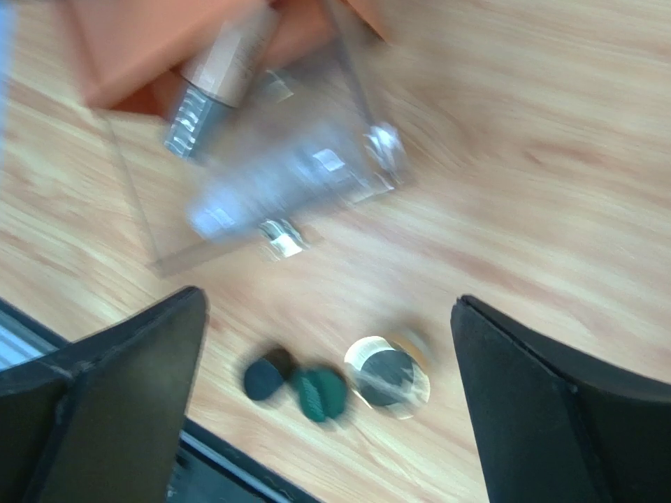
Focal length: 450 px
The gap between the jaw tips and the orange box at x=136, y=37 is about 19.9 centimetres.
